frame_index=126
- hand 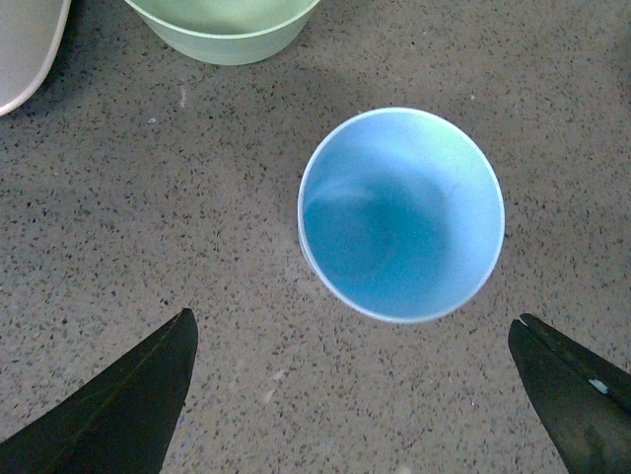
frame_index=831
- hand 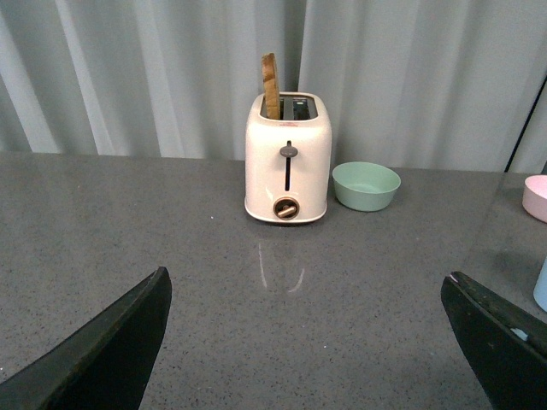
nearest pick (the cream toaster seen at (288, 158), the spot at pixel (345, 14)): The cream toaster seen at (288, 158).
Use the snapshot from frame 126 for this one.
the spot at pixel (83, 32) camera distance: 21cm.
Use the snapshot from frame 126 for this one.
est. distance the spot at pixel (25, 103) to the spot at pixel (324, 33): 17cm.
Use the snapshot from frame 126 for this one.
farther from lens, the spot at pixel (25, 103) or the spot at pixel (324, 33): The spot at pixel (324, 33).
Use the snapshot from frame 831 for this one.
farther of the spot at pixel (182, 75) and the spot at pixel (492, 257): The spot at pixel (182, 75).
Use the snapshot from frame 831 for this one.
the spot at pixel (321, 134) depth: 47cm.
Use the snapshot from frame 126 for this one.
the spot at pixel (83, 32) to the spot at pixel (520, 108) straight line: 26cm.
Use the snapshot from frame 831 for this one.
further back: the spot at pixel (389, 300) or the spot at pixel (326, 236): The spot at pixel (326, 236).
